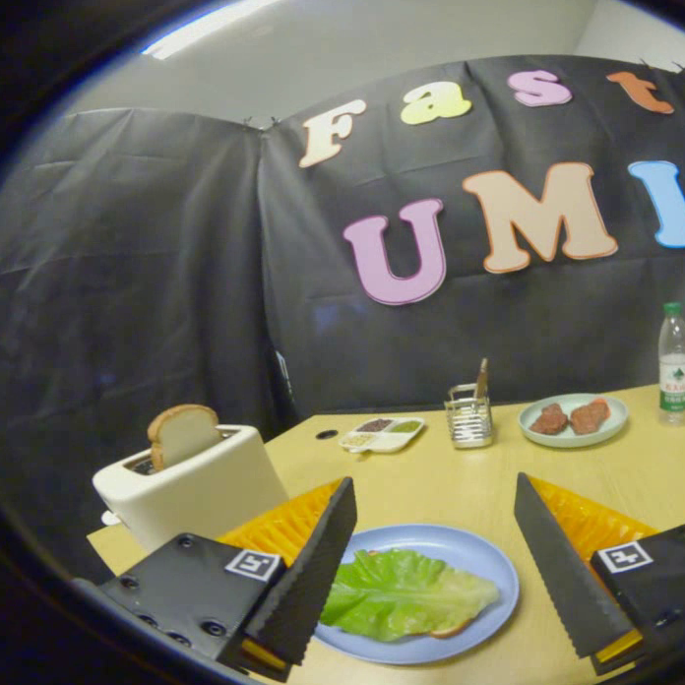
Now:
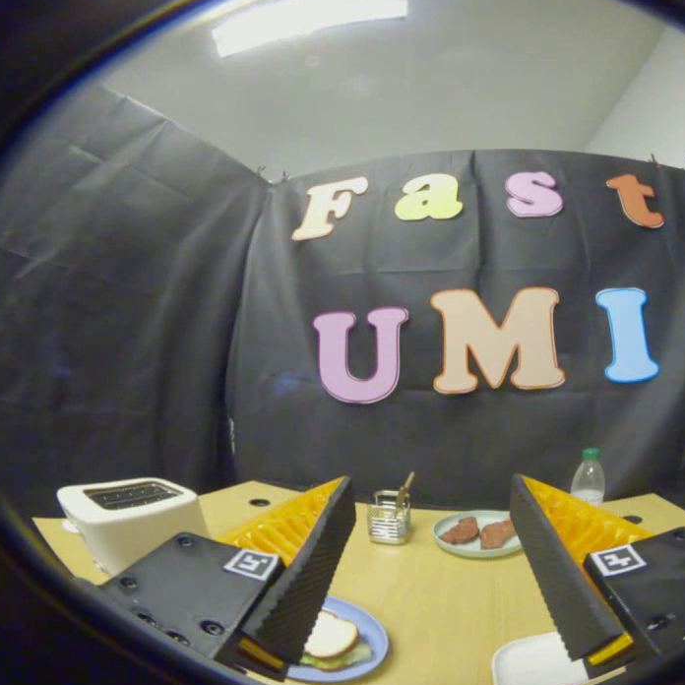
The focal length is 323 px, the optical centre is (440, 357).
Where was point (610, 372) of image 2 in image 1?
[661, 238]
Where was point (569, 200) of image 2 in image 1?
[576, 90]
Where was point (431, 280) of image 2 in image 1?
[457, 169]
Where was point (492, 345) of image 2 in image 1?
[537, 219]
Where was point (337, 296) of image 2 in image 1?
[362, 204]
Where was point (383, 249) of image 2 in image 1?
[399, 152]
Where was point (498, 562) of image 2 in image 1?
[599, 450]
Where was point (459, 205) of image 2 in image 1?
[467, 103]
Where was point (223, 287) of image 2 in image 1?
[241, 228]
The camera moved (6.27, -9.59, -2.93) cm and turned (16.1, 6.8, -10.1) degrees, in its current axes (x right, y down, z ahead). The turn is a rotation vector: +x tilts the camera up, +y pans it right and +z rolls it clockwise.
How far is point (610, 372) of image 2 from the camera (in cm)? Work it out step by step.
Same point in image 1: (661, 238)
Lens distortion: too large to triangulate
Depth by eye ≈ 81.8 cm
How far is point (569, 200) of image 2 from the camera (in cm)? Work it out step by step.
Same point in image 1: (576, 90)
Lens distortion: too large to triangulate
Depth by eye ≈ 94.6 cm
